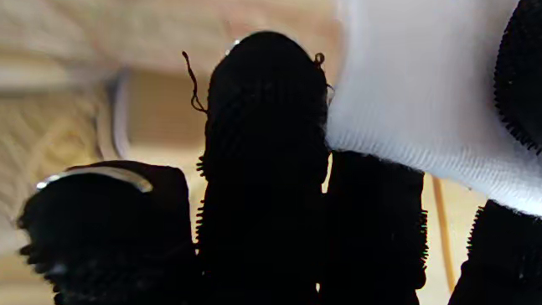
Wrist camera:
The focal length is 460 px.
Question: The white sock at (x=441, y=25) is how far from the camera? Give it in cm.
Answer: 9.5 centimetres

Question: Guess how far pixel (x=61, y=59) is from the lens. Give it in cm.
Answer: 48.9 centimetres

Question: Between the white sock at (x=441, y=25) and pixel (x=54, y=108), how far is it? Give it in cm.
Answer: 48.8 centimetres

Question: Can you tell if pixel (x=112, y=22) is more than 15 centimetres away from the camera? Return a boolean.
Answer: true

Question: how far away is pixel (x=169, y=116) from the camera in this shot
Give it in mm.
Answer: 523 millimetres

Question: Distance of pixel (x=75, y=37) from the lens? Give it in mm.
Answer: 417 millimetres

